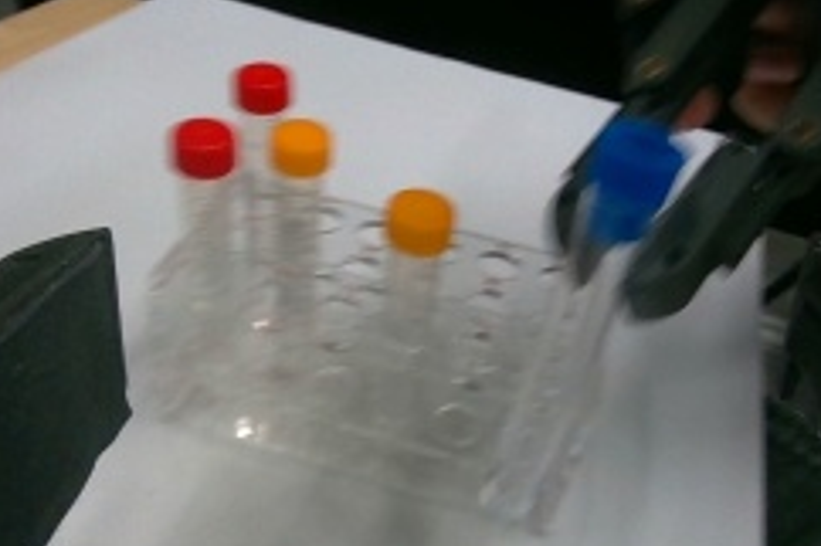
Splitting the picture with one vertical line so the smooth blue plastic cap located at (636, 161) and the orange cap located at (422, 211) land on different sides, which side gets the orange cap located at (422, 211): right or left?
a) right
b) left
b
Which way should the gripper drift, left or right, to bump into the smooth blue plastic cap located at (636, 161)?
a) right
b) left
a
